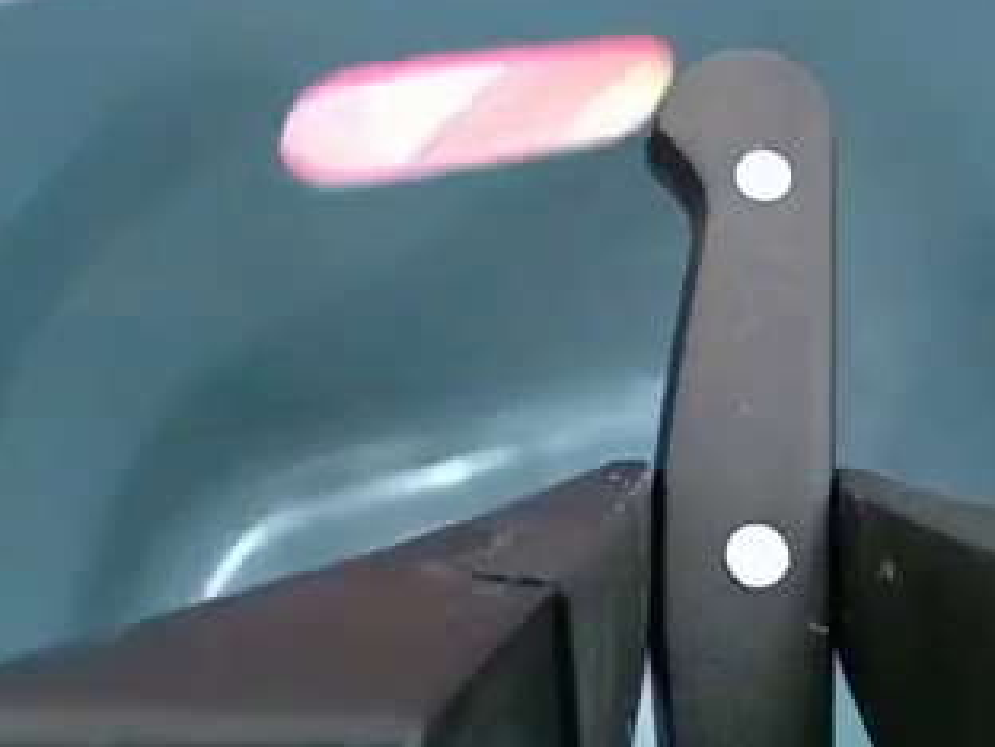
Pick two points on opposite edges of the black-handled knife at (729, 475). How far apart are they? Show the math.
True size ≈ 1.7 cm
Edges: (661, 475), (833, 475)
Size in the image = 833 − 661 = 172 px
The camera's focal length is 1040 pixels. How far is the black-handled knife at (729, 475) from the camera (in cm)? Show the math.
Distance from the camera = focal length × true size / size in the image = 1040 × 1.7 / 172 = 10.3 cm
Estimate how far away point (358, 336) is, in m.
0.182
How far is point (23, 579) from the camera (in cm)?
15.3
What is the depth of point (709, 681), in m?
0.094
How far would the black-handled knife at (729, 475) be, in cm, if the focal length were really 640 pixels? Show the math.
Distance from the camera = focal length × true size / size in the image = 640 × 1.7 / 172 = 6.3 cm
